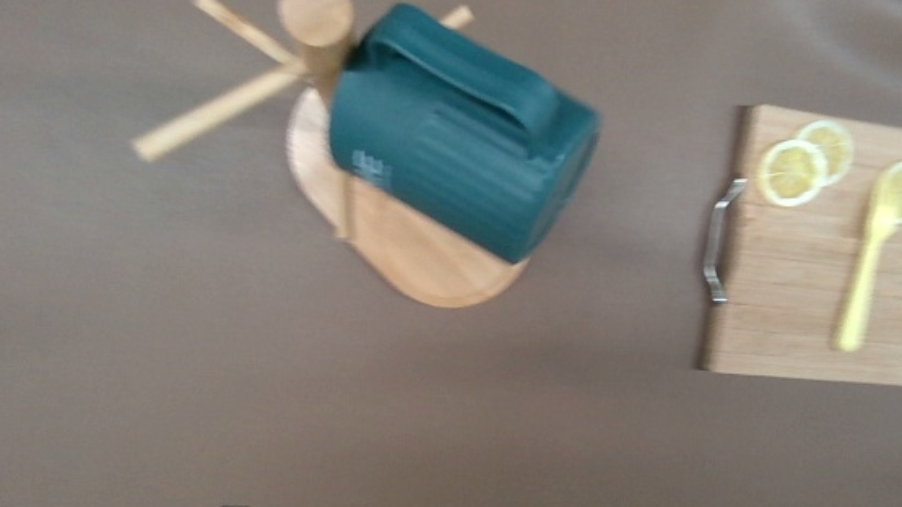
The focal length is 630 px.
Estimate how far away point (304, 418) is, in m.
0.528
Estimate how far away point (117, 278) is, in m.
0.485
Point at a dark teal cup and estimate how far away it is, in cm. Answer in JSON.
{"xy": [447, 124], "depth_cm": 24.4}
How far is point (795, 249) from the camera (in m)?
0.564
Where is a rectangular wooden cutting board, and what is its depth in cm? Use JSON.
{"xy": [790, 262], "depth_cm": 56.5}
